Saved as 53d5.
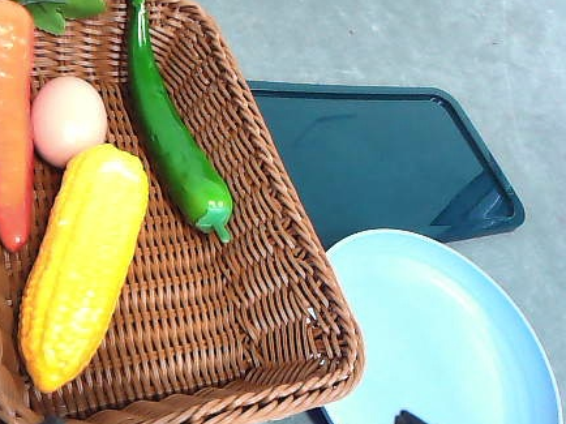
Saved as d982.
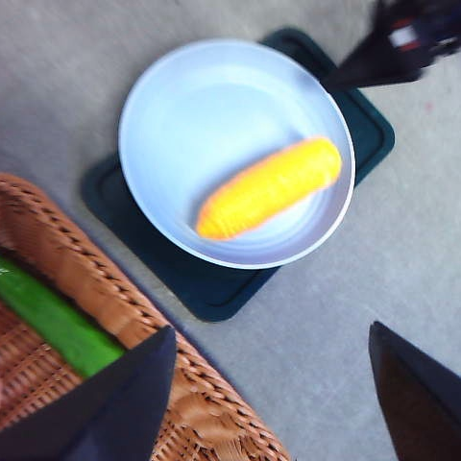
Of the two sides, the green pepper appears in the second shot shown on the left.
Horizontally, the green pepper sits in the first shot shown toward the left.
